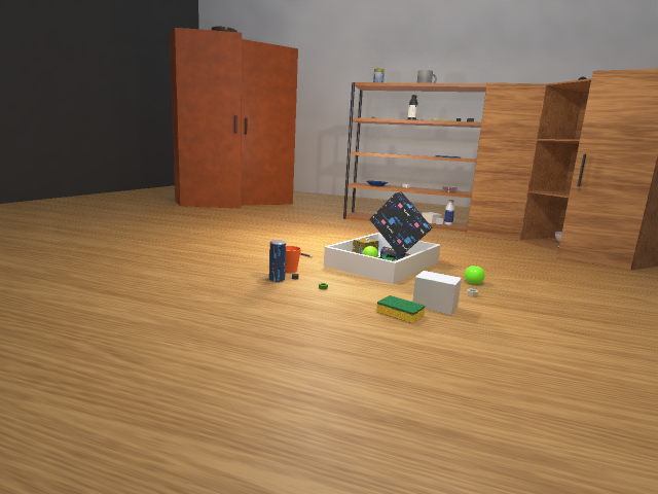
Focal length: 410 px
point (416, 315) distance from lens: 1.1 m
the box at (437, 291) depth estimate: 1.2 m
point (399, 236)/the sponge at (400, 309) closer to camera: The sponge at (400, 309)
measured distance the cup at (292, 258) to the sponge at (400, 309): 0.5 m
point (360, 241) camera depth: 1.6 m
